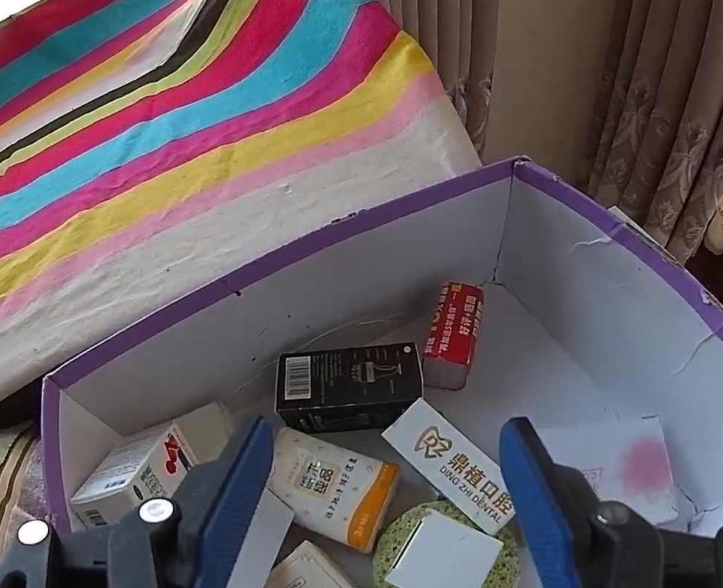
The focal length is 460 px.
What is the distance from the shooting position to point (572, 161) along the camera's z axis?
935 millimetres

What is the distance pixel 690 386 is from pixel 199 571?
0.249 meters

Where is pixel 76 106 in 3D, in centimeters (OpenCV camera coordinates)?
(-34.1, -22.2, 42.8)

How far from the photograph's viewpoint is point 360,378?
25.4cm

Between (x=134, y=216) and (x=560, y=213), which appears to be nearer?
(x=560, y=213)

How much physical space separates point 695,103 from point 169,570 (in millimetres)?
858

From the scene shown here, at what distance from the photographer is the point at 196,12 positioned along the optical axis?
16.61 inches

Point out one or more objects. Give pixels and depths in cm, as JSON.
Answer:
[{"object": "white dental box", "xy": [455, 465], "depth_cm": 21.1}, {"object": "black carton", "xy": [349, 387], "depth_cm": 25.1}, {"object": "red pack", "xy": [455, 335], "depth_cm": 26.3}, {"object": "purple box", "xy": [715, 321], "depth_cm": 17.5}, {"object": "orange-edged tissue pack", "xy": [337, 490], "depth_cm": 22.5}]

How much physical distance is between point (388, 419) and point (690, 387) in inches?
7.01

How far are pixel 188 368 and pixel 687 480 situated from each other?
1.004ft

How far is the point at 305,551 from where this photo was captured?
7.35 inches

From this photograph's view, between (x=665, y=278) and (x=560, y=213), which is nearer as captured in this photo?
(x=665, y=278)

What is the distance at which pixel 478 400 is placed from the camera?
10.90 inches

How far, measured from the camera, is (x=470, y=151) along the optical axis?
0.265m

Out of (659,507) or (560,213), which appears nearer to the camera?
(659,507)

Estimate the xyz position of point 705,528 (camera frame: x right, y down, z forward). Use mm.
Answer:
(198, 137, 180)

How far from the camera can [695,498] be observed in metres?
0.203

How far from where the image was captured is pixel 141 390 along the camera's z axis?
8.86 inches
